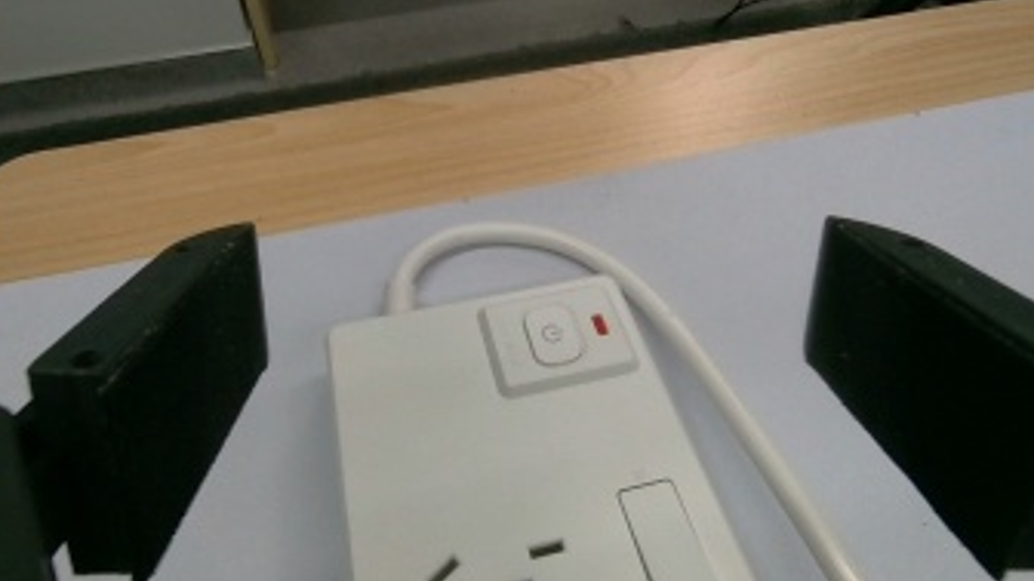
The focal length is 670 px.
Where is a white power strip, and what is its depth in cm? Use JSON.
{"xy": [524, 478], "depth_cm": 15.9}
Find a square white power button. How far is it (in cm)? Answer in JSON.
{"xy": [549, 321], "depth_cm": 18.6}
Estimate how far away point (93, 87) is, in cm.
131.7
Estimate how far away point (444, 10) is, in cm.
149.0
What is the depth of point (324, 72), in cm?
134.4
